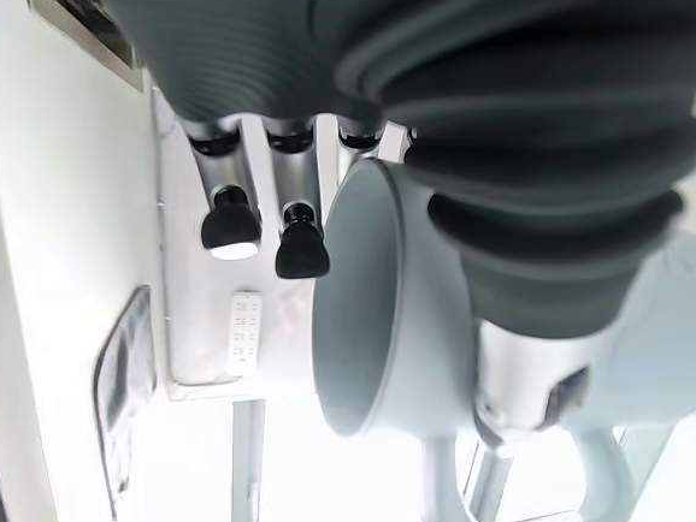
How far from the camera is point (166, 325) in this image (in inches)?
32.93

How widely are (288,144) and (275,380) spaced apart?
0.922 meters

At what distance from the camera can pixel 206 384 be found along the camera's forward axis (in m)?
0.898

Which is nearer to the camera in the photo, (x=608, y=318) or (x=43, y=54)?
(x=608, y=318)

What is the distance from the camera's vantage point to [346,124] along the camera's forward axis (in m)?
0.134

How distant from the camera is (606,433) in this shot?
11.0 centimetres

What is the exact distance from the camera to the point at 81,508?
377mm

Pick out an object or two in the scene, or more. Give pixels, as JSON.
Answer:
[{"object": "mug", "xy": [373, 308]}]

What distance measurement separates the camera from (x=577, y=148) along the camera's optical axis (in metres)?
0.050

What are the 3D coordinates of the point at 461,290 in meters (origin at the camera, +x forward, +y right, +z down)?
(0.099, 0.030, 0.008)

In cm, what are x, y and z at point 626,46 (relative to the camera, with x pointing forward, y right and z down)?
(4.3, 3.1, -2.4)

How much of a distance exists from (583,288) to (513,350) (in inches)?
0.85

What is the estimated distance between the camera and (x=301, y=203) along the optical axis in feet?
0.438

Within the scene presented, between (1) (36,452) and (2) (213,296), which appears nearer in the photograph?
(1) (36,452)

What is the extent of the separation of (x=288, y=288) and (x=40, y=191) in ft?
1.967

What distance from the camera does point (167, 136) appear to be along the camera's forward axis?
0.751 meters

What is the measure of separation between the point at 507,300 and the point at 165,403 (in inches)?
37.51

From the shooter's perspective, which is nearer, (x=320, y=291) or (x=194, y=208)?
(x=320, y=291)
